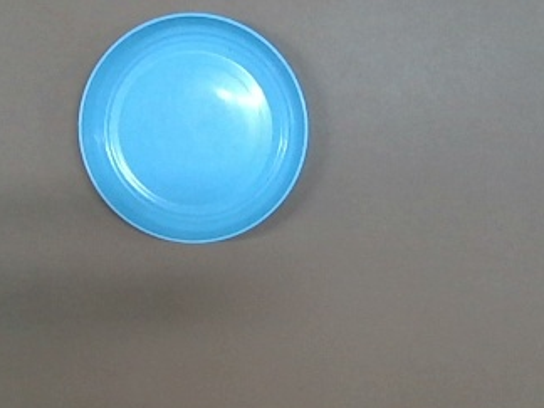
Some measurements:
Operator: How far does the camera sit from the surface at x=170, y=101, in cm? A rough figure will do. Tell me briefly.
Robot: The depth of the surface at x=170, y=101 is 57 cm.
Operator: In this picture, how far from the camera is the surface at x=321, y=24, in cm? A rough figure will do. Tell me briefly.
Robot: The surface at x=321, y=24 appears at a camera distance of 57 cm.
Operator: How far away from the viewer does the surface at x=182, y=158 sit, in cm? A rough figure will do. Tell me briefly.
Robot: The estimated depth of the surface at x=182, y=158 from the camera is 58 cm.
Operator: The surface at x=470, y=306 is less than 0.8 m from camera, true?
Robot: yes
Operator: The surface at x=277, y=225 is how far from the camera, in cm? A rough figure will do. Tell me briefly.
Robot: The surface at x=277, y=225 is at a depth of 59 cm.
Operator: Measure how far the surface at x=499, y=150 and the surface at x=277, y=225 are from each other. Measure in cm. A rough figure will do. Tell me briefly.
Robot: The estimated distance from the surface at x=277, y=225 to the surface at x=499, y=150 is 21 cm.
